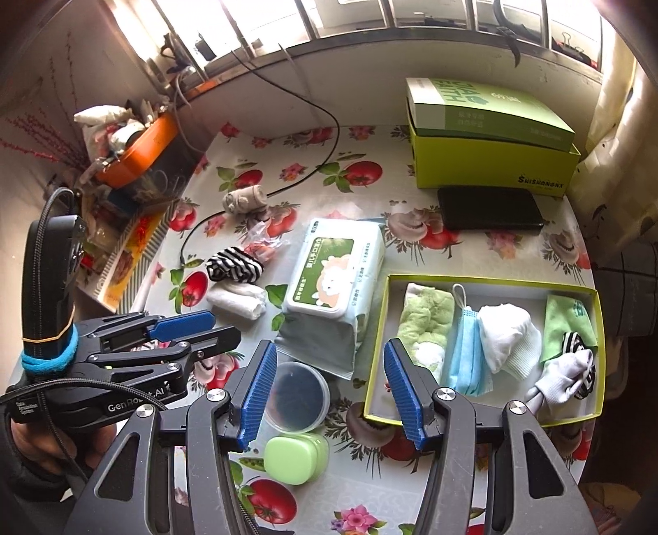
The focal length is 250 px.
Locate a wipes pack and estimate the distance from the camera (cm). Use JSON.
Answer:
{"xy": [332, 280], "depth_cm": 24.7}

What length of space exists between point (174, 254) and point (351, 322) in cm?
41.0

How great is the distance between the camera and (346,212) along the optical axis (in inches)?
14.57

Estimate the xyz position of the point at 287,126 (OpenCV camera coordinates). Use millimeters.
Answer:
(-94, -351, 498)

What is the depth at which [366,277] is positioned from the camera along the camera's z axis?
24.9 cm

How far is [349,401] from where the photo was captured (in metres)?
0.251

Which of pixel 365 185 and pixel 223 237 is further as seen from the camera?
pixel 223 237

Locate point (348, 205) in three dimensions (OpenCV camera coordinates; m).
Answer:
(0.031, -0.113, 0.376)

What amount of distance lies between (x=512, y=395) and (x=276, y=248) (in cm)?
36.3

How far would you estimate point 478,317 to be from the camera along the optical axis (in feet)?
0.689

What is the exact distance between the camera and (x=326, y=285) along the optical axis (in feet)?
0.809

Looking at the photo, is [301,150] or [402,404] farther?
[301,150]

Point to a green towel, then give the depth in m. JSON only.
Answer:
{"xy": [425, 321], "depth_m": 0.228}

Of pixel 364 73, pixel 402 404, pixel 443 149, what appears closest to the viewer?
pixel 402 404

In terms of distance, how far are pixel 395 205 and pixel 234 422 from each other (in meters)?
0.347

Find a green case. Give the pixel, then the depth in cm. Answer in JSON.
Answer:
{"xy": [294, 459], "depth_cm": 18.4}

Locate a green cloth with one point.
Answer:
[569, 321]

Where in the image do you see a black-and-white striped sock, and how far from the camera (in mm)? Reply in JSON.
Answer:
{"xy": [234, 270], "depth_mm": 335}

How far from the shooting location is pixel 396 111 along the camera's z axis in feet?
1.323

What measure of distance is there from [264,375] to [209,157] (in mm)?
553

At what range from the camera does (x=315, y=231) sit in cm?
29.2

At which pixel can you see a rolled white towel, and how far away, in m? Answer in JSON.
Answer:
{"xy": [236, 303], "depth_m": 0.324}

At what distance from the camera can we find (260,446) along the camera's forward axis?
0.822 ft
